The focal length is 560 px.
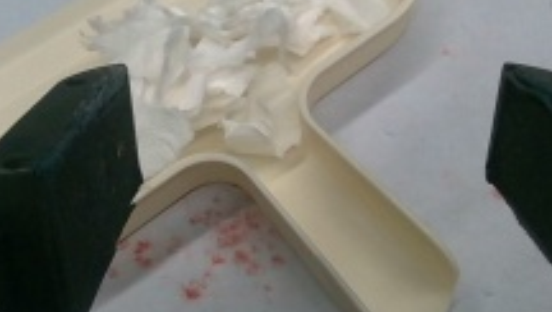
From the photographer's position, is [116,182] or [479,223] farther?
[479,223]

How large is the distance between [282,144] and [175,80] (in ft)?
0.147

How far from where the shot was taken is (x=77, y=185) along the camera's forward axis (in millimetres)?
83

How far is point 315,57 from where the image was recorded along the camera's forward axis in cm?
19.1

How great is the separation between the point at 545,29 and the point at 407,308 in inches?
4.30

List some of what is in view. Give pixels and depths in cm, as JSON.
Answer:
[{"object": "torn white paper scraps", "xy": [238, 39], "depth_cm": 19.8}]

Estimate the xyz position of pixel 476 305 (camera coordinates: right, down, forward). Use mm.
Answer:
(54, 40, 150)

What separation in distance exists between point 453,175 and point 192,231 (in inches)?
3.18

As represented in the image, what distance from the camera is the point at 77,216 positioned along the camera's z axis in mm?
83

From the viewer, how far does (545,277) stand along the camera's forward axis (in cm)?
15.1

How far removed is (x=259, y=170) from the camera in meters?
0.177

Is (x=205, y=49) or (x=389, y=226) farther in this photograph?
(x=205, y=49)

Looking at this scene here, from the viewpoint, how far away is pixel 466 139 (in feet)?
0.566

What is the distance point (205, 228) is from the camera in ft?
0.555

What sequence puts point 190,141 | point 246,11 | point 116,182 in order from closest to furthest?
point 116,182 → point 190,141 → point 246,11

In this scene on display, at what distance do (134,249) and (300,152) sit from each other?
0.193ft

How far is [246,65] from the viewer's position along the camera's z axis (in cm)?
19.3

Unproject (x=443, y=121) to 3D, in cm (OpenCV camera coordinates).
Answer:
(5.4, -1.1, 17.6)
